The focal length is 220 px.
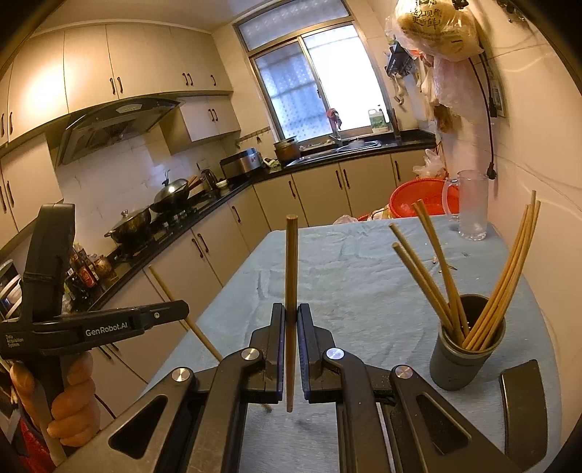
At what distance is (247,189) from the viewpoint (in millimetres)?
1700

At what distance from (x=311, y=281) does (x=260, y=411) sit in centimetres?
28.9

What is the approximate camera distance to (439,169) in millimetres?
981

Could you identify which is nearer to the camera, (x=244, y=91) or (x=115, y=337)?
(x=115, y=337)

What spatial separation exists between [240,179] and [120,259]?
113.3cm

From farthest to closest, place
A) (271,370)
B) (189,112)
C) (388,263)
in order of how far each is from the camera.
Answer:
(189,112), (388,263), (271,370)

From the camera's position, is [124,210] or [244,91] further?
[244,91]

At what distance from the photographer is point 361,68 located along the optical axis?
4.648 ft

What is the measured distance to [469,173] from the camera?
0.36 m

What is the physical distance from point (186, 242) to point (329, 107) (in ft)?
5.66

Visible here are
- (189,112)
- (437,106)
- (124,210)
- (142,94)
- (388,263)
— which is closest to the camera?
(388,263)

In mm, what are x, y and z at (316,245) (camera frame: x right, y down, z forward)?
(81, -17, 602)

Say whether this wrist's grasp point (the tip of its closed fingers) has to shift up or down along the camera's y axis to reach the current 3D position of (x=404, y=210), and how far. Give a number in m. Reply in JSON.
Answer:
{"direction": "up", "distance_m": 0.218}

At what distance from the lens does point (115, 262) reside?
42.39 inches

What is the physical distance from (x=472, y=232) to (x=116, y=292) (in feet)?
4.14

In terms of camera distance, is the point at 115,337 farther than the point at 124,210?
No

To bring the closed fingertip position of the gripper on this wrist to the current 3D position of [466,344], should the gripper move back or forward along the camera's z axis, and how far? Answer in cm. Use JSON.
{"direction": "forward", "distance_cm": 4.4}

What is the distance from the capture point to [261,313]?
1.435 feet

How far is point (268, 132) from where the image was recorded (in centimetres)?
199.5

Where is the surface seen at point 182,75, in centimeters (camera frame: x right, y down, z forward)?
(-82.5, -140.0, 121.3)

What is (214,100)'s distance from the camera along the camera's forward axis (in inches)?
65.85

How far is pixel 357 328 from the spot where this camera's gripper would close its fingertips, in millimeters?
249

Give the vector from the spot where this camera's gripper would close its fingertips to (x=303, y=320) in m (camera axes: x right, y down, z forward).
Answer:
(0.007, -0.004, -0.027)

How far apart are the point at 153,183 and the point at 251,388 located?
1846 mm

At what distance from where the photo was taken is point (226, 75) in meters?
1.70

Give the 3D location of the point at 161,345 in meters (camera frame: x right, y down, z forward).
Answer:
(-0.633, 0.474, 0.929)

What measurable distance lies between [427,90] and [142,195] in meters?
1.87
